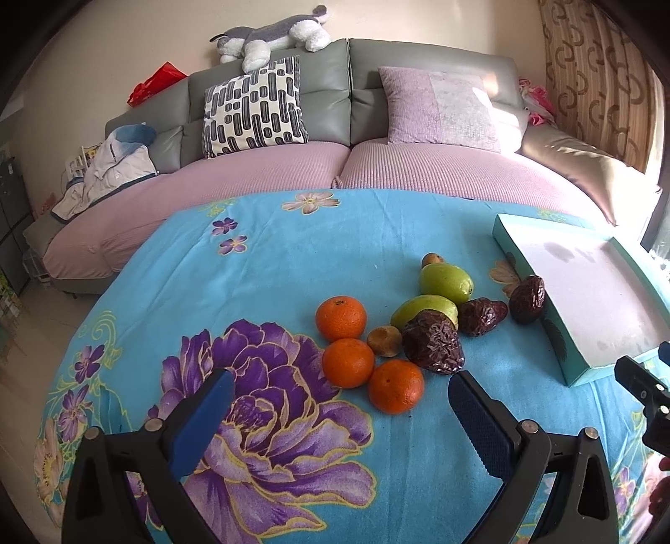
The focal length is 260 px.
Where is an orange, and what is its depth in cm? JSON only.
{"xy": [347, 361], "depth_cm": 15.8}
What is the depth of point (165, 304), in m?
0.236
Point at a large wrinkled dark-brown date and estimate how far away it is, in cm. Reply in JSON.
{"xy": [431, 344], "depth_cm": 15.0}
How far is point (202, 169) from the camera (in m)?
0.637
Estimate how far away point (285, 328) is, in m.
0.210
